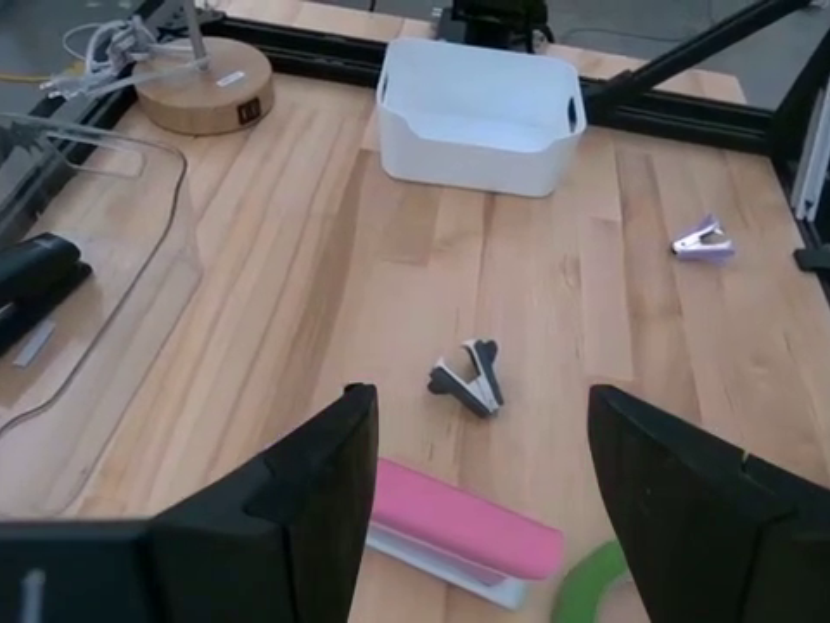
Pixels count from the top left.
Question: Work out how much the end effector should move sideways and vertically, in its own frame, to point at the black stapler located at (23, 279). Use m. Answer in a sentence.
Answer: To line the gripper up with the black stapler located at (23, 279) in its own frame, it should move 0.307 meters left and 0.054 meters down.

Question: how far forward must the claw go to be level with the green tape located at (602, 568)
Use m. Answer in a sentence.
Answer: Along the gripper's pointing direction, the green tape located at (602, 568) lies ahead of the fingertips by 0.168 meters.

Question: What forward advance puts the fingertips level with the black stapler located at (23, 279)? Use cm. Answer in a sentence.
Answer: Measured along the approach axis, the fingertips are short of the black stapler located at (23, 279) by 28.4 centimeters.

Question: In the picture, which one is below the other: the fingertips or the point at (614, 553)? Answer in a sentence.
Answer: In the picture, the point at (614, 553) is below the fingertips.

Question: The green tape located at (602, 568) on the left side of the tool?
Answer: no

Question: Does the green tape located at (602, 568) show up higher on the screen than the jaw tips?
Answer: No.

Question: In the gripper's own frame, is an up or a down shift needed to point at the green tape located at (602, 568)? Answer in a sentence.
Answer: To aim directly at the green tape located at (602, 568), the end effector must shift, in its own frame, down.

